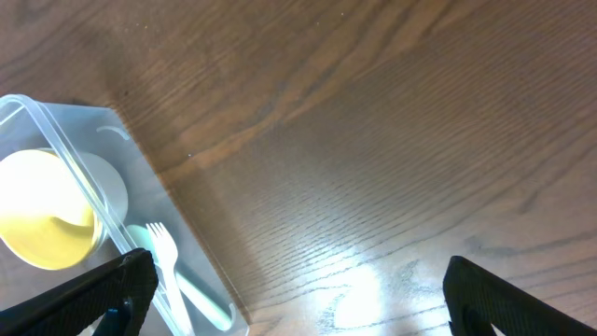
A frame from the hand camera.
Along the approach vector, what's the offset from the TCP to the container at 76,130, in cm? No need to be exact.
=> For the fingertips to be even with the container at 76,130, the arm must advance 21 cm.
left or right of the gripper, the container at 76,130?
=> With respect to the fingers, the container at 76,130 is located on the left.
